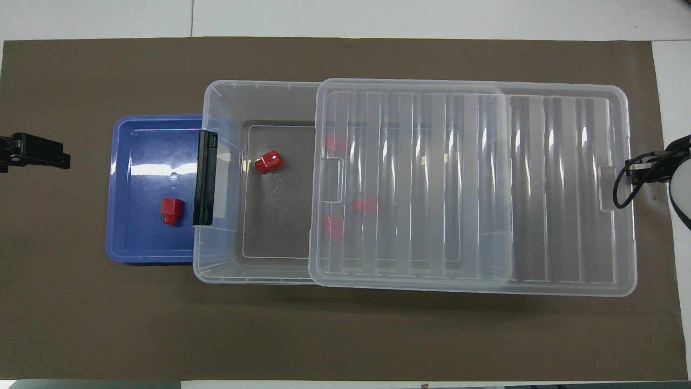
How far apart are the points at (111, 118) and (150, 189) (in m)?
0.203
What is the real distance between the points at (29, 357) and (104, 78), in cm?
65.1
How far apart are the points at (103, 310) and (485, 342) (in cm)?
84.7
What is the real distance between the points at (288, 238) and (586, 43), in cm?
85.0
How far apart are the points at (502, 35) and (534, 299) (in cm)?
62.7
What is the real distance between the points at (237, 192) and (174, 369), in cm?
41.0
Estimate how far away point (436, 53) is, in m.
0.892
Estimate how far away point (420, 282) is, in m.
0.656
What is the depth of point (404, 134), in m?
0.694
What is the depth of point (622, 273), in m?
0.653
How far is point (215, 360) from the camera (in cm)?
81.4
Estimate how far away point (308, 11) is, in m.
0.914
